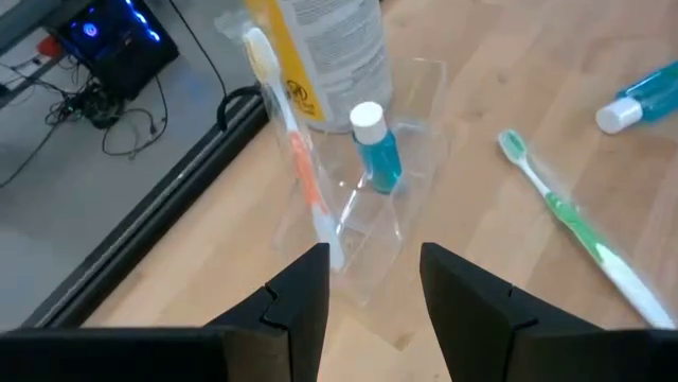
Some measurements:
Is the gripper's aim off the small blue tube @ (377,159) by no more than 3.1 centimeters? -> Yes
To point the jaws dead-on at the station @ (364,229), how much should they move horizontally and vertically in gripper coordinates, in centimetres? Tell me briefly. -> It's 0.9 centimeters right and 7.4 centimeters down.
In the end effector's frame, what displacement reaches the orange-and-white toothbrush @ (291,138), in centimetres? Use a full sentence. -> The three-part move needed to put the fingertips on the orange-and-white toothbrush @ (291,138) is 4.2 centimeters left, 1.4 centimeters up and 11.8 centimeters forward.
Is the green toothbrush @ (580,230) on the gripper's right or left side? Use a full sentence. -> In the photo, the green toothbrush @ (580,230) is found to the right of the gripper.
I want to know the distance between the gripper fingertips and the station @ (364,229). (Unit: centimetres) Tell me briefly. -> The station @ (364,229) lies roughly 18.6 centimeters from the fingertips.
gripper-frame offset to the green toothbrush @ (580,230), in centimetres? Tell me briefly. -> You'd move 15.9 centimeters right, 5.2 centimeters down and 12.3 centimeters forward.
